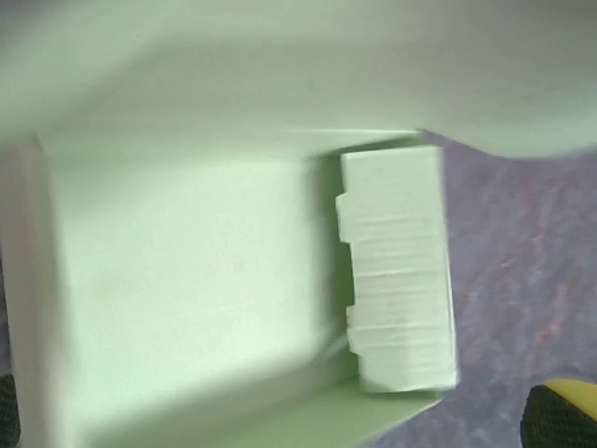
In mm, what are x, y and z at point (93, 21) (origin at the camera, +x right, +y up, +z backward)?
(-67, 65, -162)

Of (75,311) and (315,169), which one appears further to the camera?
(315,169)

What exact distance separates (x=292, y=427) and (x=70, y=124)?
13.9 cm

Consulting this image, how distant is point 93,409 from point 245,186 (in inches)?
3.69

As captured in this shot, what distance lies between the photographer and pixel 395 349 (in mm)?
213

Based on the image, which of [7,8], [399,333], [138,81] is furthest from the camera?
[399,333]

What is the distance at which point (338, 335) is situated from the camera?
0.234 metres

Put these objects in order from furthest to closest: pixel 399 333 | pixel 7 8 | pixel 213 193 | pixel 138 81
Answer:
1. pixel 399 333
2. pixel 213 193
3. pixel 138 81
4. pixel 7 8

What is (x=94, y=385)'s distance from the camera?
163 millimetres

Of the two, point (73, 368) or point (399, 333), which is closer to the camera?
point (73, 368)

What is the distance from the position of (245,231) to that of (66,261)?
0.068 meters

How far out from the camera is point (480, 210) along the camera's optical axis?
0.307m

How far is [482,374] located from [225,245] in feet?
0.632

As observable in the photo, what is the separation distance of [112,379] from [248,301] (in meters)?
0.058

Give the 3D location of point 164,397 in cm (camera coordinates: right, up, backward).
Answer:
(-4.7, -6.0, -18.0)

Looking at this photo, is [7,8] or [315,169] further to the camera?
[315,169]

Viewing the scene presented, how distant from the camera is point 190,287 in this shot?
18.6 centimetres

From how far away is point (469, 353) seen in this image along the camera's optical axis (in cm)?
30.0

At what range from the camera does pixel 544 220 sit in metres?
0.357

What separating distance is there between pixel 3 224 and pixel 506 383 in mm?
294

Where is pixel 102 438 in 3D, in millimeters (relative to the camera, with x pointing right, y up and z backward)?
(-64, -69, -165)

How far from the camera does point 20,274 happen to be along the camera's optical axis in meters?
0.145

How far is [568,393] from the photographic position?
86mm
